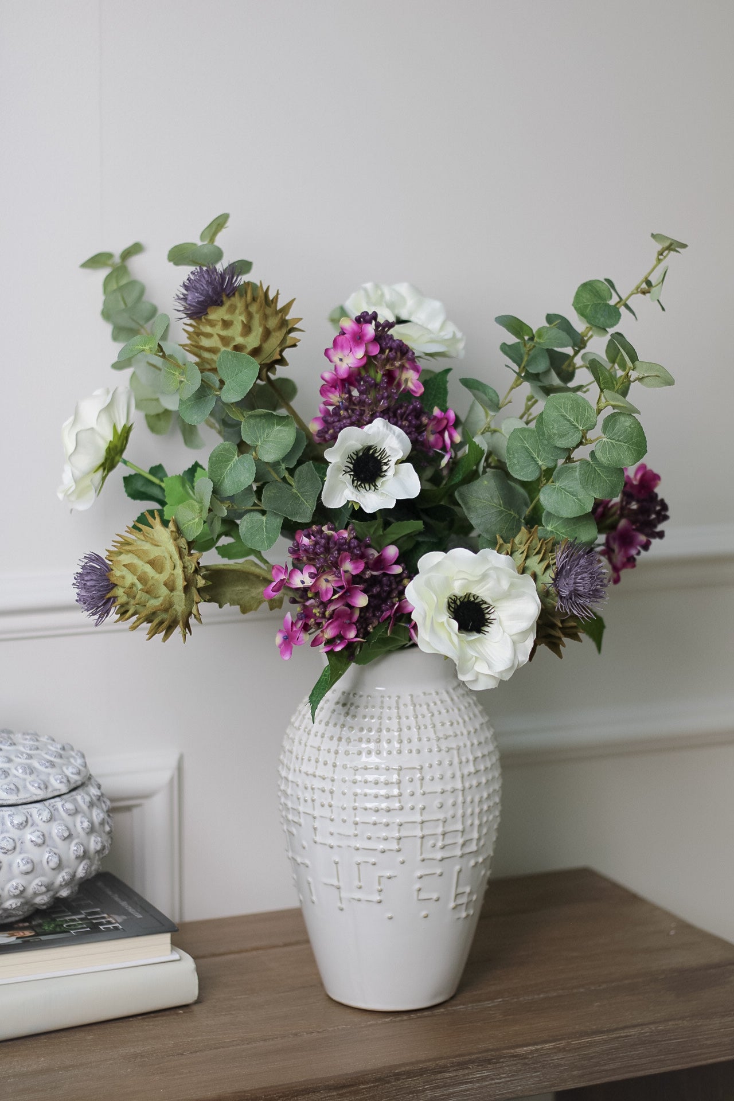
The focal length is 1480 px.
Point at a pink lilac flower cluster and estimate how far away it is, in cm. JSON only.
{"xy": [379, 387], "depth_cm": 124.5}
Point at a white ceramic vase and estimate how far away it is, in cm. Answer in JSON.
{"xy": [393, 829], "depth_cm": 123.0}
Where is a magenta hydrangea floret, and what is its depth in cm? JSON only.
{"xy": [338, 588], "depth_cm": 119.2}
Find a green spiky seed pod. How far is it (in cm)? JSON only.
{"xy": [155, 578], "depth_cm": 119.8}
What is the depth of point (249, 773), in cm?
154.5
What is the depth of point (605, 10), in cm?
163.2
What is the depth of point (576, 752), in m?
1.677
